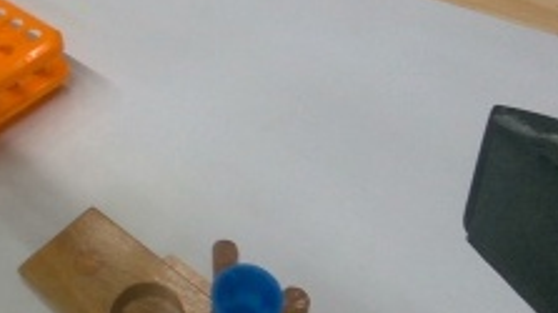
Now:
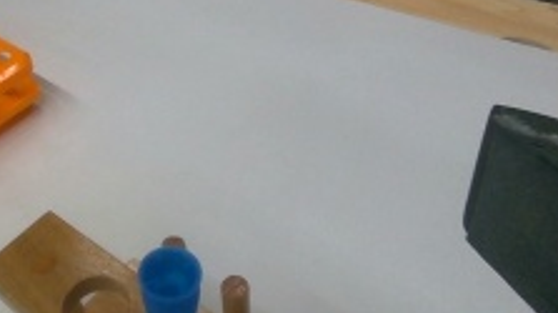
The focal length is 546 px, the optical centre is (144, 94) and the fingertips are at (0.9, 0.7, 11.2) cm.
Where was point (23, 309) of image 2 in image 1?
out of view
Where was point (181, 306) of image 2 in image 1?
out of view
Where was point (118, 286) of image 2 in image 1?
[170, 294]
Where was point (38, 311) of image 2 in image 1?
out of view
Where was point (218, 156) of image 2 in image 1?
[257, 149]
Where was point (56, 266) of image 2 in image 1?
[101, 268]
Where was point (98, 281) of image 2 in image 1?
[148, 288]
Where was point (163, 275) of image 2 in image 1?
[238, 297]
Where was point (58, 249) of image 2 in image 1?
[103, 249]
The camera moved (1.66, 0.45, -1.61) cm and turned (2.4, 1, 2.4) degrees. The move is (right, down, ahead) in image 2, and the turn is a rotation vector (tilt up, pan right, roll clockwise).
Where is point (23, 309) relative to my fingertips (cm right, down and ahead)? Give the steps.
In image 1: out of view, so can't triangulate
Estimated depth ≈ 18.2 cm
Right of the camera = (x - centre x) × depth / focal length = (23 - 144) × 18.2 / 546 = -4.0 cm
Down from the camera = (y - centre y) × depth / focal length = (309 - 94) × 18.2 / 546 = 7.2 cm
Offset = (right, down, depth) - fingertips = (-4.0, 7.2, 18.2) - (0.9, 0.7, 11.2) = (-4.9, 6.5, 7.0) cm
Would closing now pinch that exact spot? no
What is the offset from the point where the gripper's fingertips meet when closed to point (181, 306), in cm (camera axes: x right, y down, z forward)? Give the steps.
In image 1: out of view, so can't triangulate
Estimated depth ≈ 13.5 cm
Right of the camera = (x - centre x) × depth / focal length = (181 - 144) × 13.5 / 546 = 0.9 cm
Down from the camera = (y - centre y) × depth / focal length = (306 - 94) × 13.5 / 546 = 5.2 cm
Offset = (right, down, depth) - fingertips = (0.9, 5.2, 13.5) - (0.9, 0.7, 11.2) = (0.0, 4.5, 2.3) cm
Would closing now pinch that exact spot? no
